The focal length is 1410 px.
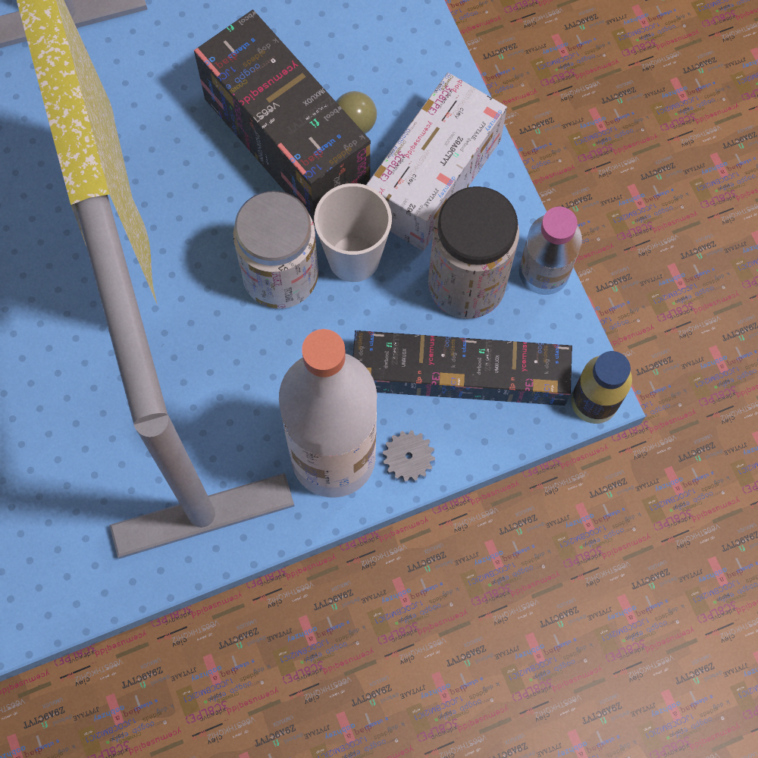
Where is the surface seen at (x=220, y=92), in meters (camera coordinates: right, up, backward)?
(-0.146, 0.265, -1.300)

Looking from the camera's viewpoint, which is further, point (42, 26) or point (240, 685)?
point (240, 685)

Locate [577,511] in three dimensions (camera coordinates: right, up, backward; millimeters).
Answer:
(311, -206, -2200)

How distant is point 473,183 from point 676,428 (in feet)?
3.306

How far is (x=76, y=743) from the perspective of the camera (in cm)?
208.9

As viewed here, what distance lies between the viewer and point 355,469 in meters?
1.179

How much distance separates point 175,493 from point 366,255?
27.8 centimetres

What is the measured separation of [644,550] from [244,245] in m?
1.176

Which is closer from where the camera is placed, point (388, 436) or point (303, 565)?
point (388, 436)

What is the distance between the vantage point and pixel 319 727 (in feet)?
6.886

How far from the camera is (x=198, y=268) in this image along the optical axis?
4.330ft

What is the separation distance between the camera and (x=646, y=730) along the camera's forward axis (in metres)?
2.101

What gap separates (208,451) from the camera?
4.157 feet

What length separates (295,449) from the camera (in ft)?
3.735

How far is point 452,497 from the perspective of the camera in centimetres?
127.4

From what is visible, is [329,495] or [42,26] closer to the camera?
[42,26]

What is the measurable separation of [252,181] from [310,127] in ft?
0.363
